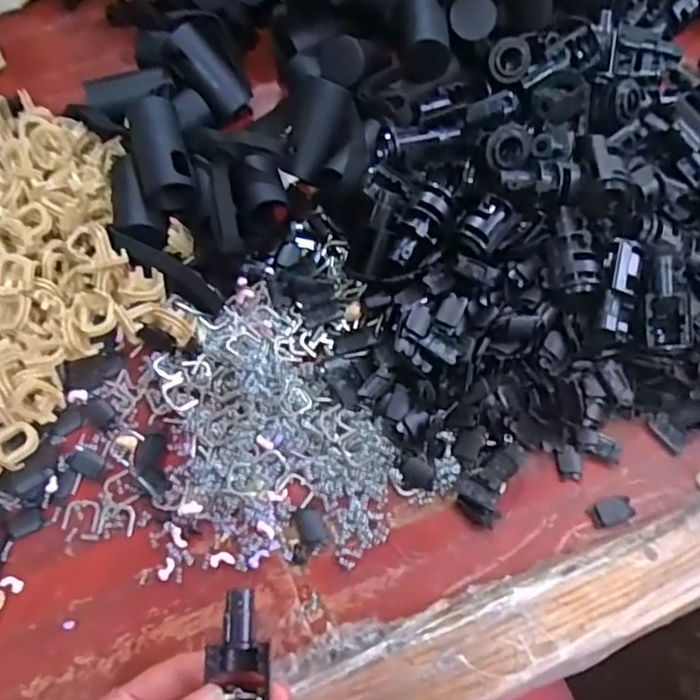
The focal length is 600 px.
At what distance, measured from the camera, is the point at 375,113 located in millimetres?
409

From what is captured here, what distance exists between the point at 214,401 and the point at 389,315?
0.114 metres

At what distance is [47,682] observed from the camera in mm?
290

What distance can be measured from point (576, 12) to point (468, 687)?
459 millimetres

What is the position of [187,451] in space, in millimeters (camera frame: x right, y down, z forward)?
(-92, 58, 338)

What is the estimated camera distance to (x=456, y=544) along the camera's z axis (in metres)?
0.316

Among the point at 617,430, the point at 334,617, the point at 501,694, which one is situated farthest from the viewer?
the point at 617,430

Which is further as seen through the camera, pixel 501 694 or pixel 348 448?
pixel 348 448

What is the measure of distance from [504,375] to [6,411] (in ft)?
0.910

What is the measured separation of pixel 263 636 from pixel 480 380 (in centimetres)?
17.4

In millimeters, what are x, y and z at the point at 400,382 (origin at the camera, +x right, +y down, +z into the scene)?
(28, 19, 339)

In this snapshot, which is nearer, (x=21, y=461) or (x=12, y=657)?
(x=12, y=657)

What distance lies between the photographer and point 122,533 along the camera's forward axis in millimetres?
321

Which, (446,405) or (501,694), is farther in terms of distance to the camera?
(446,405)

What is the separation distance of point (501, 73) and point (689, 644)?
1.297 feet

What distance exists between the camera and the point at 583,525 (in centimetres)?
32.0

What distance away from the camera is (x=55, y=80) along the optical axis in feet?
1.506

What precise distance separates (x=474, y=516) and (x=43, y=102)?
418 millimetres

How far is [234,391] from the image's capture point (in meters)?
0.349

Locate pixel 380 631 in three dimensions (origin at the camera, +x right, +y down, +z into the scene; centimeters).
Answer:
(1.5, 14.2, 29.5)

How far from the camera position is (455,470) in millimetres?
327

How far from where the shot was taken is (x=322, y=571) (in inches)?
12.32

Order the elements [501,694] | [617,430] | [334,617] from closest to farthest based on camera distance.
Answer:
1. [501,694]
2. [334,617]
3. [617,430]
